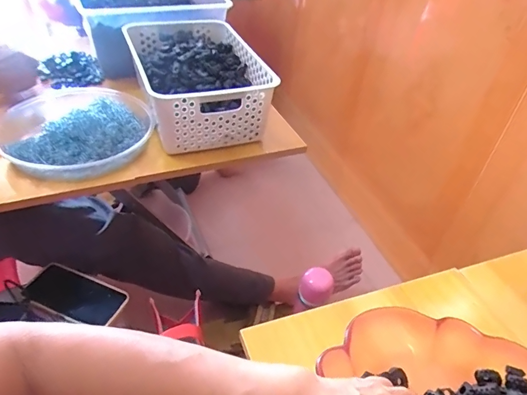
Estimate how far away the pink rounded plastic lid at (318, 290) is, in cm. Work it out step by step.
Edge pixels: (315, 267), (315, 307)
Actual span ≈ 7.8 cm
Apparent span = 307 - 267 = 40 px
Focal length ≈ 400 px
Depth = focal length * actual span / apparent span = 400 * 7.8 / 40 = 78.0 cm
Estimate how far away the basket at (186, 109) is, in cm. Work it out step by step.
Edge pixels: (137, 79), (280, 79)
Actual span ≈ 26.0 cm
Apparent span = 280 - 137 = 143 px
Depth = focal length * actual span / apparent span = 400 * 26.0 / 143 = 72.7 cm
